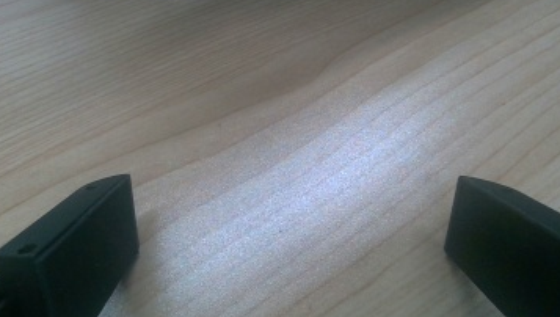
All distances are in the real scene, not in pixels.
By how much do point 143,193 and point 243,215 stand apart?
0.041 m

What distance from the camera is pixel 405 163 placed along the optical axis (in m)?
0.148

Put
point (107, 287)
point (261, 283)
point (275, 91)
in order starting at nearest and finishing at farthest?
point (107, 287) → point (261, 283) → point (275, 91)

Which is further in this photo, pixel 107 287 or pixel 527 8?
pixel 527 8

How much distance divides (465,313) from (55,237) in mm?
117

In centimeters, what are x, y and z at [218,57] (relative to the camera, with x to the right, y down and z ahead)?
(-3.2, -5.3, 17.7)

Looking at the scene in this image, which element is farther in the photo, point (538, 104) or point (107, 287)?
point (538, 104)

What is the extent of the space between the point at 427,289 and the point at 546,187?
70mm

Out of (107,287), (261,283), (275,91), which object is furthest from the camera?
(275,91)

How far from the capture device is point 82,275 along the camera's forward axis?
0.236 ft

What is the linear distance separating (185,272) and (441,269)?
0.087m

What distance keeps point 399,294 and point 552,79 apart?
0.140 m

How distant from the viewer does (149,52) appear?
0.177m

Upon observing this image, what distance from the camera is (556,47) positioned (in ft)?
0.618

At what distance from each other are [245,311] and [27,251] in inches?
2.89

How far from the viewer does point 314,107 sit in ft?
0.532

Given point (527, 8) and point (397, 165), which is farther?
point (527, 8)

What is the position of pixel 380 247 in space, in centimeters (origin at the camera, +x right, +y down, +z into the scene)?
(3.7, 3.3, 12.8)

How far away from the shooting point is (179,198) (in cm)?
13.7

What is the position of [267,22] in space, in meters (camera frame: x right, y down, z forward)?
(-0.007, -0.075, 0.191)

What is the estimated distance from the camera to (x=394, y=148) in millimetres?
152

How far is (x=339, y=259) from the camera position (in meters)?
0.125

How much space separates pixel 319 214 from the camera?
0.444 ft
